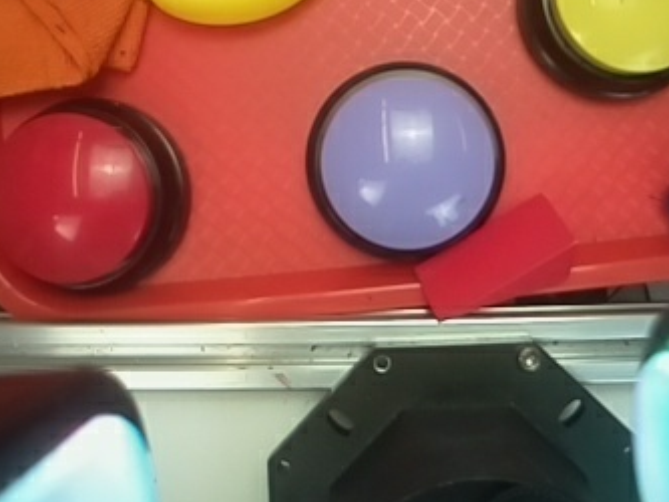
> 12 centimeters — is the spot at 288,9 closer than that to the camera? Write 1 for yes and 0 for no.
0
> How far does the spot at 537,372 lie from the point of view of this shot? Answer in a sentence.
Relative to the camera, the spot at 537,372 sits at a depth of 27.1 centimeters.
> What's the distance from my viewpoint to the spot at 352,51? Answer in a sentence.
The camera is separated from the spot at 352,51 by 29.3 centimeters.
> Depth of the spot at 444,119 from the viewer? Answer in a sentence.
From the lens, the spot at 444,119 is about 26.3 centimeters away.
> What distance is the spot at 280,456 from the camera at? Answer in a sentence.
The depth of the spot at 280,456 is 28.4 centimeters.
> How far off is the spot at 659,225 from whoever took this picture? Answer in a sentence.
Measured from the camera, the spot at 659,225 is 29.1 centimeters away.
